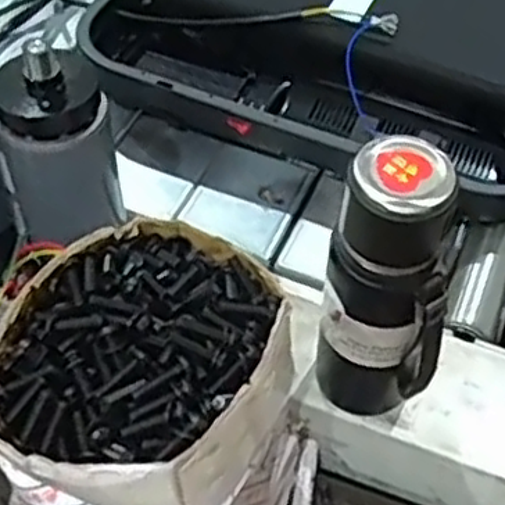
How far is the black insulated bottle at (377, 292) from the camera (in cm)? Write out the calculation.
Endpoints: (404, 136), (372, 415)
Physical span ≈ 18.4 cm
Span in the image = √((404 − 372)² + (415 − 136)²) = 281 px
Focal length ≈ 860 px
Depth = focal length × physical span ÷ span in the image = 860 × 18.4 ÷ 281 = 56.3 cm
